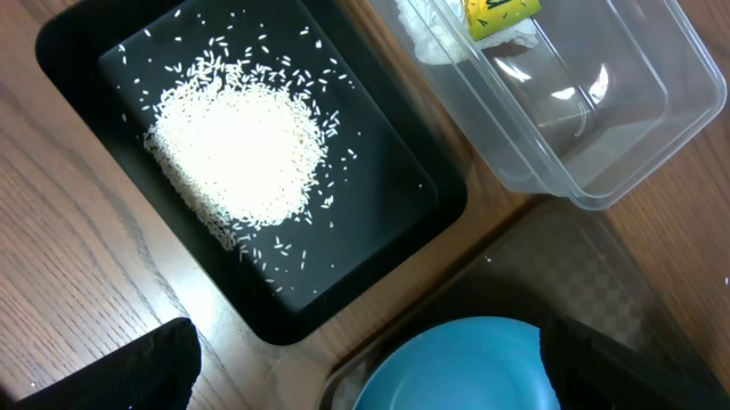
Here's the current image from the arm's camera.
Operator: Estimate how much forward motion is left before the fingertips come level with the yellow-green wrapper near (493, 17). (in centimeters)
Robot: 23.8 cm
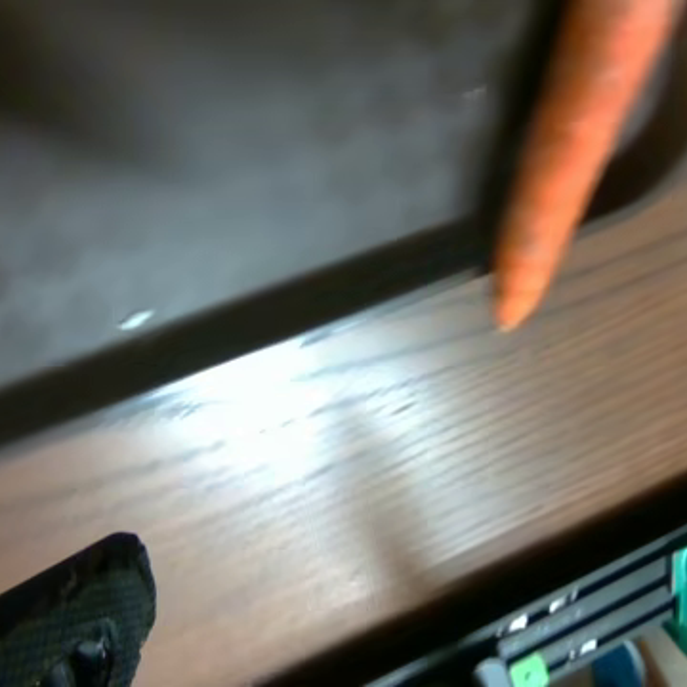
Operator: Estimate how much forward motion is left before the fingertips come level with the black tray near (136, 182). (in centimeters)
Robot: 9.1 cm
